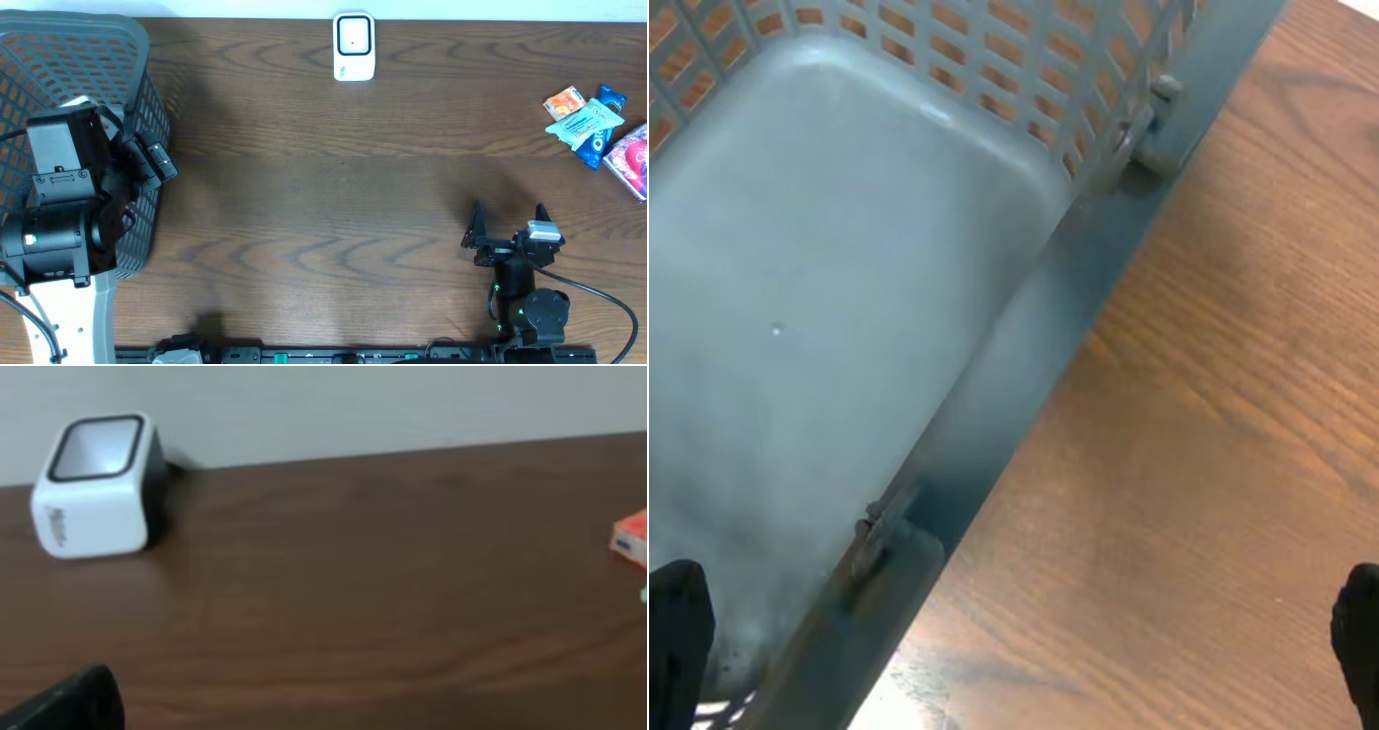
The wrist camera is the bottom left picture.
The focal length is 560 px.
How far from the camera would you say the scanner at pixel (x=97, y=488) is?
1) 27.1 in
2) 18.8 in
2
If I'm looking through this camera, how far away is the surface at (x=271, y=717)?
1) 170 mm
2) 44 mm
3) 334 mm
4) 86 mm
3
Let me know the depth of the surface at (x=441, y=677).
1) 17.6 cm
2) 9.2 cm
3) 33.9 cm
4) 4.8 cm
3
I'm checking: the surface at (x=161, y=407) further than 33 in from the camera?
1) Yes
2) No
2
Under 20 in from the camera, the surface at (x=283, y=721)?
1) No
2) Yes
2
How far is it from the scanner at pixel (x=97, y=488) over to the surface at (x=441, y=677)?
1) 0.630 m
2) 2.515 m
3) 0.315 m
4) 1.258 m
3
